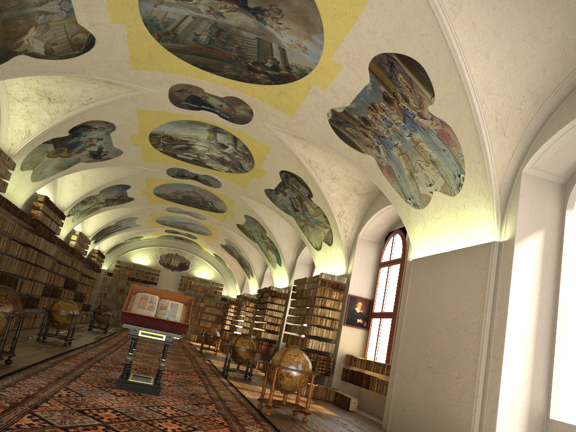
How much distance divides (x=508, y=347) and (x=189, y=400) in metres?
5.89

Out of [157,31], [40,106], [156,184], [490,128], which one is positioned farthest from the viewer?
[156,184]

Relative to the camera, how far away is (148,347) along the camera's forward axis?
21592 millimetres

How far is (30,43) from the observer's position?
10.4m

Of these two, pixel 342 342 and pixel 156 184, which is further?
pixel 156 184

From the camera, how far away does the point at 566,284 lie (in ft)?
28.5

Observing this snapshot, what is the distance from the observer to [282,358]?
1023 cm

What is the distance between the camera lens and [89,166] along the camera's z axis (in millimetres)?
18956

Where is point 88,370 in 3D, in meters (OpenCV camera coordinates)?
(-4.36, 3.15, 10.87)

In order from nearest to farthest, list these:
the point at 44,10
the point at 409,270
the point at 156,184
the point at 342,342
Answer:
the point at 44,10 < the point at 409,270 < the point at 342,342 < the point at 156,184

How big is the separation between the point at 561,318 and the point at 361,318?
7.97 metres

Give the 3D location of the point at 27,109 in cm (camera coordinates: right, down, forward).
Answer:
(-734, -328, 1403)

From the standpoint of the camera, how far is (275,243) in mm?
24180

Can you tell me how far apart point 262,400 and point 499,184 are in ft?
20.6

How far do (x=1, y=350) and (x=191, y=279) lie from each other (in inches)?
1204

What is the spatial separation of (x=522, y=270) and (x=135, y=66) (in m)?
9.84

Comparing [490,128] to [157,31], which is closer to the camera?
[490,128]

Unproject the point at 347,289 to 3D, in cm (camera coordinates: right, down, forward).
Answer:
(193, 206, 1622)

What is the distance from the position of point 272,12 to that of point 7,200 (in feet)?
32.2

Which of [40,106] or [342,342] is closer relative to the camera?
[40,106]

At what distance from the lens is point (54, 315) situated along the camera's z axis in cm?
1533

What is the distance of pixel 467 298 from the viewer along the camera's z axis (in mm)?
9477

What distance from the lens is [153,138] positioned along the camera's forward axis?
17.3 metres
